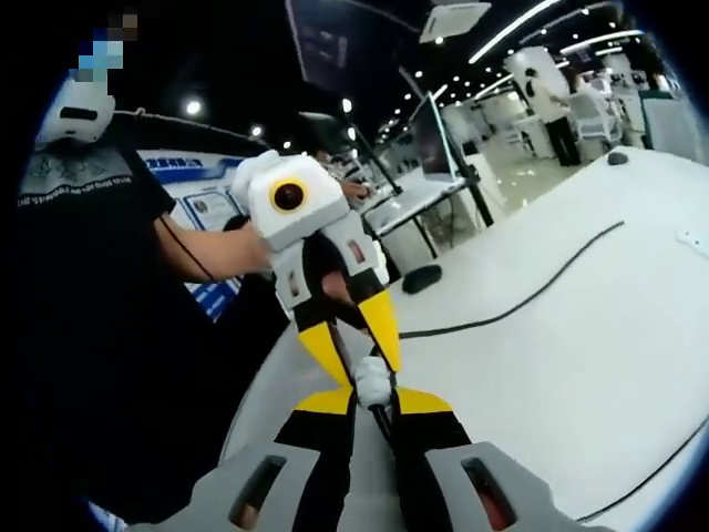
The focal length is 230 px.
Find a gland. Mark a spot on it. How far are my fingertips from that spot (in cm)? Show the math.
Where the fingertips would meet: pixel (372, 383), depth ≈ 12.5 cm
Gland: pixel (372, 380), depth ≈ 11.4 cm
Forward = object depth − fingertip depth = 11.4 − 12.5 = -1.1 cm
Right of the fingertips ≈ 0.0 cm
Down from the fingertips ≈ -0.7 cm
Straight-line distance = √(forward² + right² + down²) = √((-1.1)² + 0.0² + (-0.7)²) = 1.3 cm
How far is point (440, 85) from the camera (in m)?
3.76
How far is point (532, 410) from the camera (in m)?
0.17
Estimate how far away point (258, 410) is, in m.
0.22
